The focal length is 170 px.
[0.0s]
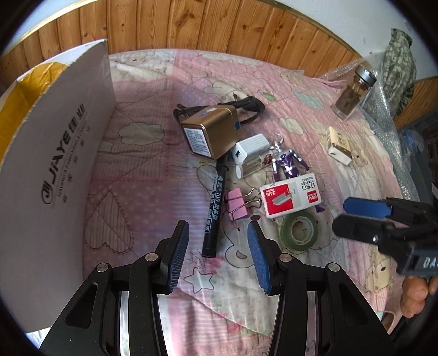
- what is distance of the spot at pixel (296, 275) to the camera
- 2.5 inches
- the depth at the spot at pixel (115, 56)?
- 11.2 inches
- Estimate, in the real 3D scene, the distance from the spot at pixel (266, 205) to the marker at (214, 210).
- 2.0 inches
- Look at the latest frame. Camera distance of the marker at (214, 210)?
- 6.2 inches
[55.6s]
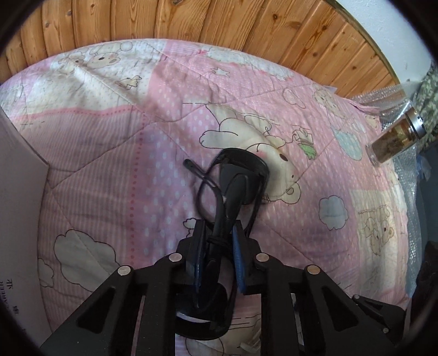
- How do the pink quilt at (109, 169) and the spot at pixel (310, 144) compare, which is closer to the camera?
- the pink quilt at (109, 169)
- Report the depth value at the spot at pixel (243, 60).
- 9.6 inches
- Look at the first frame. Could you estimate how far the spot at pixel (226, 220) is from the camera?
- 6.6 inches
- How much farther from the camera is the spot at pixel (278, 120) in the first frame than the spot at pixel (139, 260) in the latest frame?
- 6.4 inches
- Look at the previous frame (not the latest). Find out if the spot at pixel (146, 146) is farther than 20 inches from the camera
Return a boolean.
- false
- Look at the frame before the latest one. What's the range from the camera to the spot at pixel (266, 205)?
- 6.3 inches
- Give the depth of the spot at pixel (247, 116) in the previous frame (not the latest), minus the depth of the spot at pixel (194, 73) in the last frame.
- 2.1 inches
